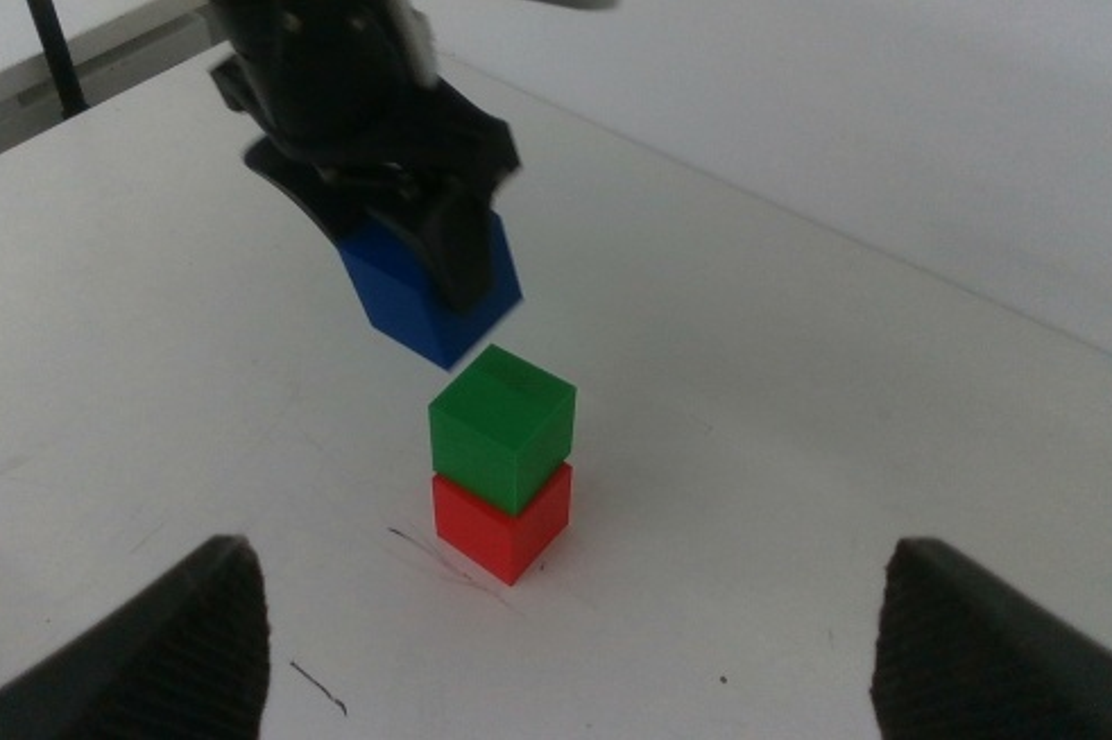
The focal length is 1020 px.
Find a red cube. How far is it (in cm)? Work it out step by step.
Location: (501, 523)
Edge pixels: (438, 532), (569, 521)
Span in pixels = √((569 - 438)² + (532 - 521)²) = 131 px
Real span ≈ 6.7 cm
Distance = focal length · real span / span in pixels = 1020 · 6.7 / 131 = 52.2 cm
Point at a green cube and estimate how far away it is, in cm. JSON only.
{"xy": [501, 424], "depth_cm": 44.8}
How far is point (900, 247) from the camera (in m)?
0.695
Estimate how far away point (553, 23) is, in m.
0.782
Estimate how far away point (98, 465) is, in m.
0.566
